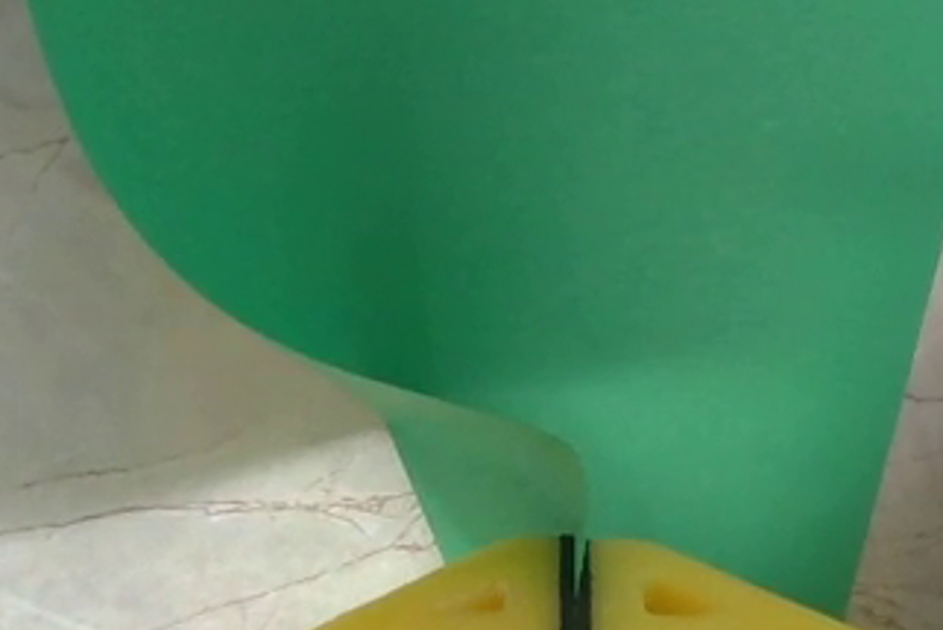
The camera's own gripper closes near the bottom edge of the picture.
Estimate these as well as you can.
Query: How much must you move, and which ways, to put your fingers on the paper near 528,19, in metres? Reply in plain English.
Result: The move is 0.004 m left, 0.040 m up and 0.027 m forward.
